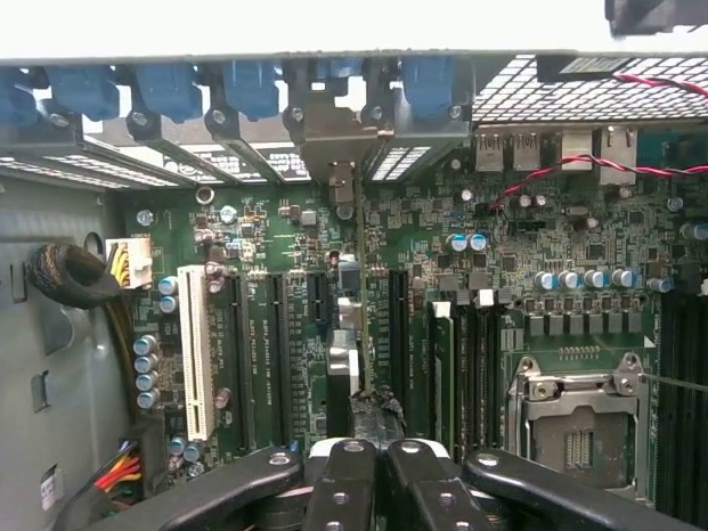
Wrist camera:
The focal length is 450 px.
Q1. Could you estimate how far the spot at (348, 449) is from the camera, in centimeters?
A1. Maybe 11.0 centimeters.

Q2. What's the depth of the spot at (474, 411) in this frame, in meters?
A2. Close to 0.233 meters.

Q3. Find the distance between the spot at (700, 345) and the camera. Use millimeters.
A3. That's 235 millimeters.

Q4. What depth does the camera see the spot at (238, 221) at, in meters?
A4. Roughly 0.225 meters from the viewpoint.

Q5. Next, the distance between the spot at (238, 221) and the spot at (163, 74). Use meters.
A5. The distance is about 0.127 meters.

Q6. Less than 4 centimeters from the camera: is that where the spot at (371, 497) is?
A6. no

